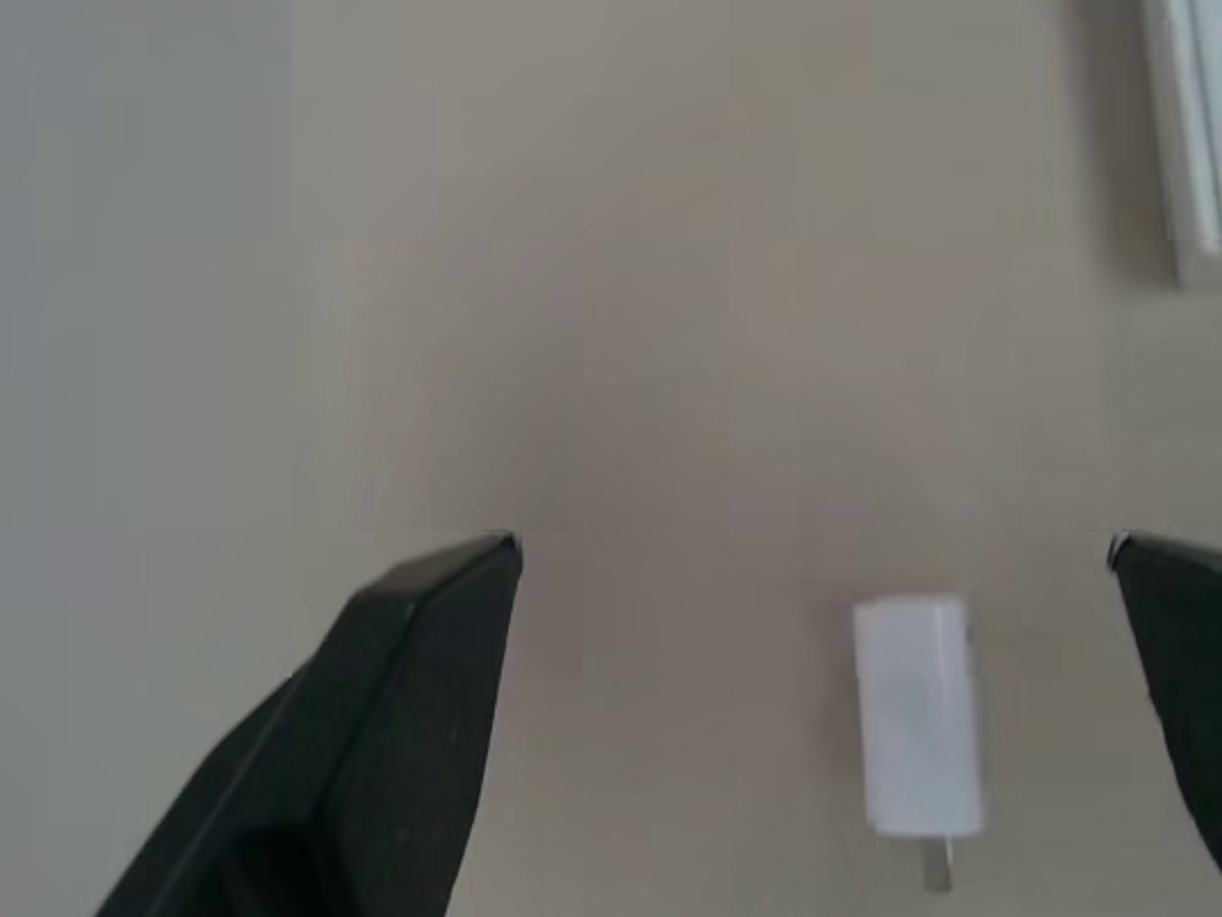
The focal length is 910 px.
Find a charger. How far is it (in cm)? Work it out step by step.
Location: (917, 710)
Opposite edges: (862, 747), (978, 739)
Size in pixels = √((978 − 862)² + (747 − 739)²) = 116 px
Actual size ≈ 2.2 cm
Depth = focal length × actual size ÷ size in pixels = 910 × 2.2 ÷ 116 = 17.3 cm
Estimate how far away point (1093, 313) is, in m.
0.195
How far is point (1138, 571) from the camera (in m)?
0.097
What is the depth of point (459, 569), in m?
0.085
